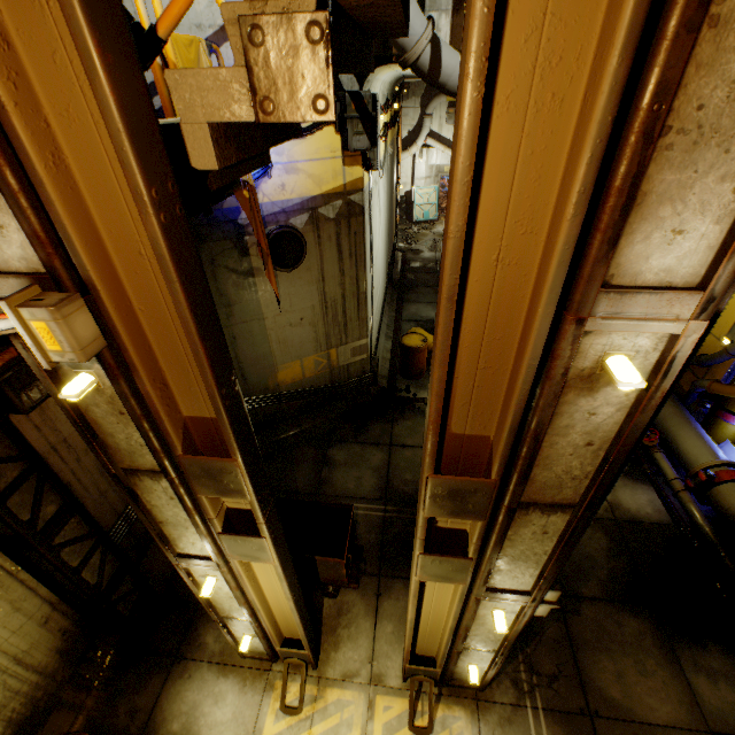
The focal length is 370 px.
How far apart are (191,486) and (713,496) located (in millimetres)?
9095

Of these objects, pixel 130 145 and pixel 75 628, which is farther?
pixel 75 628

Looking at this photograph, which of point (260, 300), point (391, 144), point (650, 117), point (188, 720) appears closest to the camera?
point (650, 117)

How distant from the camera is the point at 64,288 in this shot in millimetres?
1884

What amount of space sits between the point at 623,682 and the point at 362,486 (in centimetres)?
502

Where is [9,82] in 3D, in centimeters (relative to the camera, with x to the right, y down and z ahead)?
(-135, -108, 139)

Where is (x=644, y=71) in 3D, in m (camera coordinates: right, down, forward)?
(0.89, -0.95, 1.18)

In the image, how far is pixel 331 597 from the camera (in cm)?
621

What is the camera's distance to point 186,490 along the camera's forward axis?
2973 mm

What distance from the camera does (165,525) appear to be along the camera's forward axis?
135 inches

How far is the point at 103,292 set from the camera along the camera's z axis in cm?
186

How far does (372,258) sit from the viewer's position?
28.2ft

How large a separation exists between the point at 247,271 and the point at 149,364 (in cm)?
485

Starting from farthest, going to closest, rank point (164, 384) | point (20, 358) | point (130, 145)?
point (20, 358) > point (164, 384) > point (130, 145)

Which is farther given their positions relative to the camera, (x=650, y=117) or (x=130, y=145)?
(x=130, y=145)

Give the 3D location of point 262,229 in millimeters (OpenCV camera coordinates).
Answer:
(-1585, -2087, 5543)

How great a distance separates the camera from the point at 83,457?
202 inches

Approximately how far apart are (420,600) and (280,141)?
15.6ft

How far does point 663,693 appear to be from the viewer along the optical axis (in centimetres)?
515

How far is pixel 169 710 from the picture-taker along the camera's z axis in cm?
514

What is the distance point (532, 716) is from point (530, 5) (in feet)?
23.7

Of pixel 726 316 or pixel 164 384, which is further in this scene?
pixel 726 316

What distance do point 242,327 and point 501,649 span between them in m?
6.38
